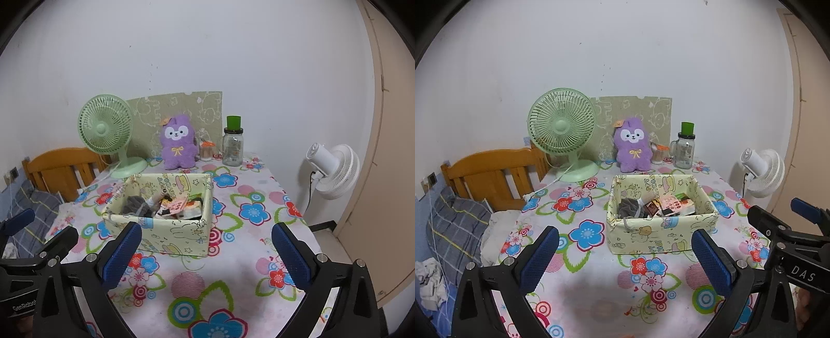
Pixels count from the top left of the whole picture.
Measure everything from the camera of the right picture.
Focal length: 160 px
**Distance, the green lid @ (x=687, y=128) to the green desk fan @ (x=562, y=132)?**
Approximately 44.2 cm.

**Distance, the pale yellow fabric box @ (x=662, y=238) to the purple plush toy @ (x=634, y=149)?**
Approximately 39.1 cm.

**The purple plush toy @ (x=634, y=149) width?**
Approximately 12.7 cm.

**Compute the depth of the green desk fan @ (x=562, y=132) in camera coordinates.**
Approximately 42.6 cm.

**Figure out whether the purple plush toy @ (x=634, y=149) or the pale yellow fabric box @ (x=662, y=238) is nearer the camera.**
The pale yellow fabric box.

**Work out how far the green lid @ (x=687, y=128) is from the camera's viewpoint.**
Approximately 55.3 cm.

